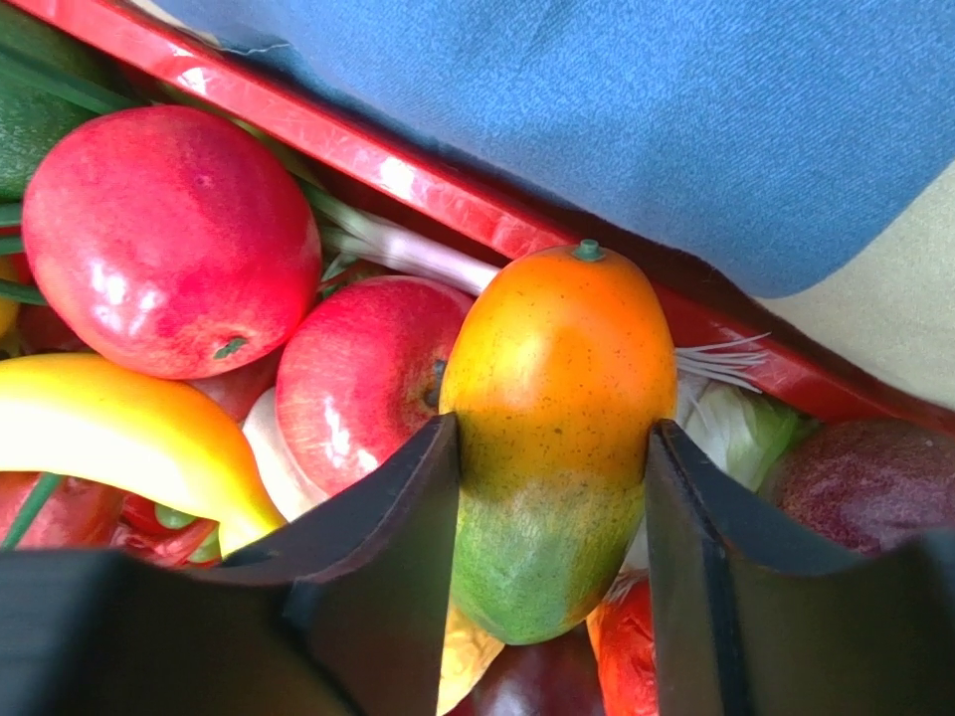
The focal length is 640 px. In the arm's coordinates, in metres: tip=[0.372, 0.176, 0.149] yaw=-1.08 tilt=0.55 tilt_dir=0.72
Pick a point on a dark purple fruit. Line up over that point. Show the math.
Dark purple fruit: pixel (880, 480)
Where the gripper would land: (545, 429)
Error right in the picture ≈ 0.080 m
Error up in the picture ≈ -0.016 m
Picture right, in the arm's axes = (cos(yaw), sin(yaw)) = (cos(-1.08), sin(-1.08)) = (0.471, -0.882)
Picture up, in the arm's axes = (-sin(yaw), cos(yaw)) = (0.882, 0.471)
Move = error right * picture right + error up * picture up = 0.080 * (0.471, -0.882) + (-0.016) * (0.882, 0.471) = (0.024, -0.078) m
New position = tip + move = (0.372, 0.176) + (0.024, -0.078) = (0.396, 0.098) m
Length of the move = sqrt(0.024^2 + (-0.078)^2) = 0.082 m
Lined up before moving (within 0.02 m)? 0.082 >= 0.02, so no
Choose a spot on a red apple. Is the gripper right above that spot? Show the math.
Red apple: pixel (372, 341)
Where the gripper would land: (545, 429)
Error right in the picture ≈ -0.055 m
Error up in the picture ≈ 0.009 m
Picture right, in the arm's axes = (cos(yaw), sin(yaw)) = (cos(-1.08), sin(-1.08)) = (0.471, -0.882)
Picture up, in the arm's axes = (-sin(yaw), cos(yaw)) = (0.882, 0.471)
Move = error right * picture right + error up * picture up = -0.055 * (0.471, -0.882) + 0.009 * (0.882, 0.471) = (-0.018, 0.053) m
New position = tip + move = (0.372, 0.176) + (-0.018, 0.053) = (0.354, 0.229) m
Length of the move = sqrt((-0.018)^2 + 0.053^2) = 0.056 m
Lined up (within 0.02 m)? 0.056 >= 0.02, so no
